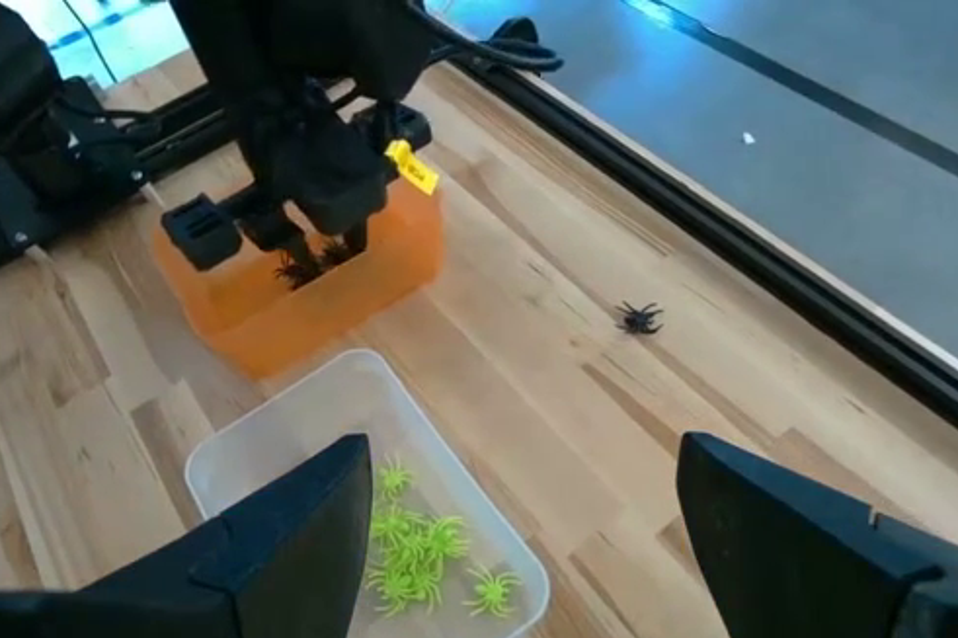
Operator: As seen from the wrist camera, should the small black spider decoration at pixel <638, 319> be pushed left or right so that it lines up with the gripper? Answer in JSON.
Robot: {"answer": "left"}
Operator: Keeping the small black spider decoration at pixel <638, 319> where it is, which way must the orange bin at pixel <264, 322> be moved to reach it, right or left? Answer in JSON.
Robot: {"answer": "right"}
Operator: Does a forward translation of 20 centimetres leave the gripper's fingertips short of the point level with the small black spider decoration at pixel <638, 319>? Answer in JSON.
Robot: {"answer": true}
